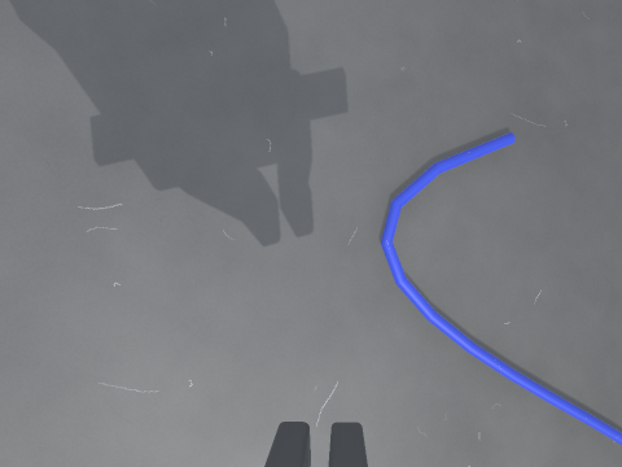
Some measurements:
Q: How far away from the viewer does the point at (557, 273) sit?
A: I'd estimate 0.224 m.
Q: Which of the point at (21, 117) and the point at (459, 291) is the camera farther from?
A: The point at (459, 291), it's more distant.
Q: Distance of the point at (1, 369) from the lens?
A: About 0.174 m.
